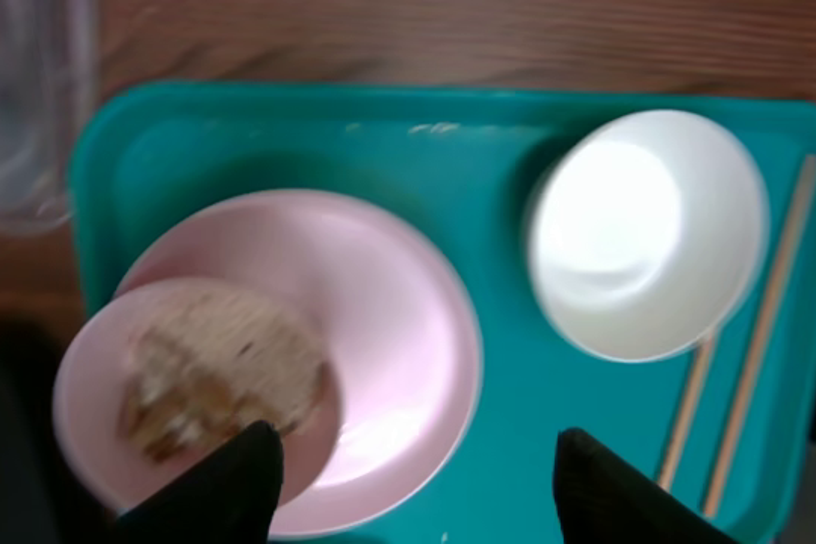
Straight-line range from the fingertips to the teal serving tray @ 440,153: 19 centimeters.
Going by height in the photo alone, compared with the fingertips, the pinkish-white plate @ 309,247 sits higher.
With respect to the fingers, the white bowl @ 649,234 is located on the right.
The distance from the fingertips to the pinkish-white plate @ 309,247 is 17 centimeters.
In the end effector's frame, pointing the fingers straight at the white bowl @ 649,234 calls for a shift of 13 centimeters to the right and 3 centimeters down.
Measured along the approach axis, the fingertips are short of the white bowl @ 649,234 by 19 centimeters.
